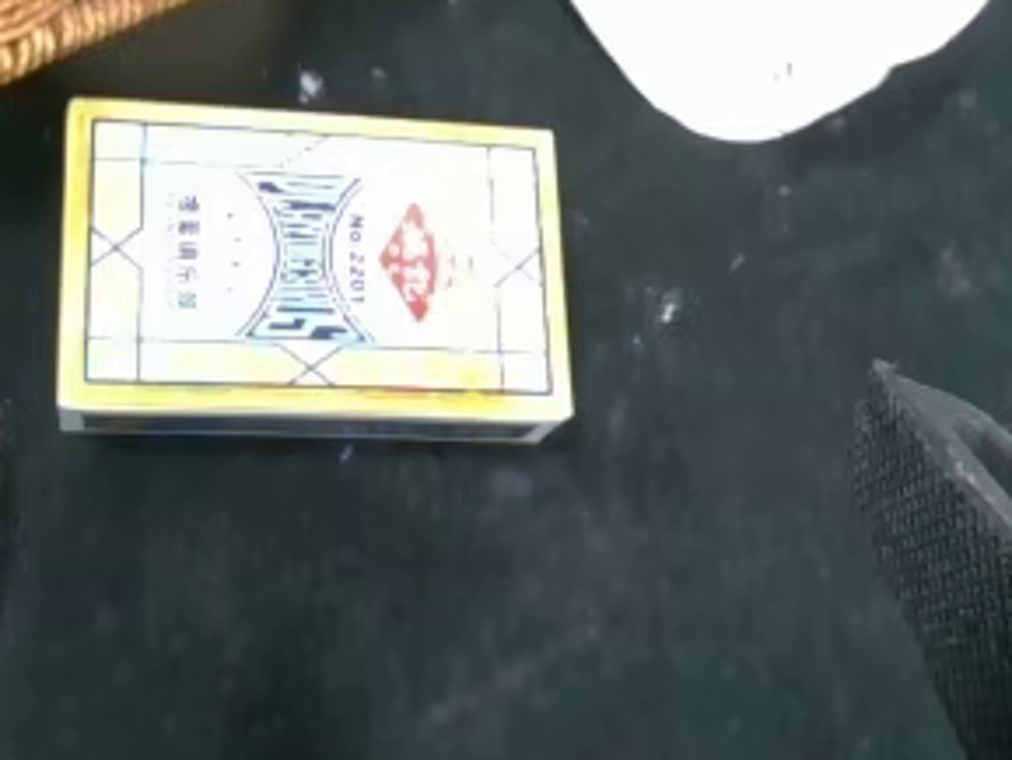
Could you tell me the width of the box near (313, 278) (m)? 0.062 metres
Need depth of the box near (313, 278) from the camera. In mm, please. 213 millimetres
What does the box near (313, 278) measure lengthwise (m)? 0.094 metres
